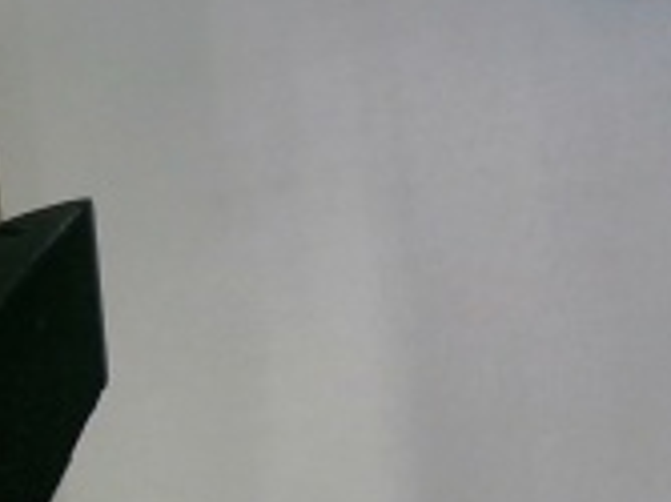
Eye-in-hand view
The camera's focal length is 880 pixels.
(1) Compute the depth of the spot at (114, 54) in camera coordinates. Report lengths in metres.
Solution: Around 0.258 metres.
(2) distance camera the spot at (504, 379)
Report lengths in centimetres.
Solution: Around 25.5 centimetres.
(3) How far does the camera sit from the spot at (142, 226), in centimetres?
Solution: Around 25.8 centimetres.
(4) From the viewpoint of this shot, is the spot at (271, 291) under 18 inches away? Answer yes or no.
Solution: Yes.
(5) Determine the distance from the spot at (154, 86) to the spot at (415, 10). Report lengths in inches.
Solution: Around 3.2 inches.
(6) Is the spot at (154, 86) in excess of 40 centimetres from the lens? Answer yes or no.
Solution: No.
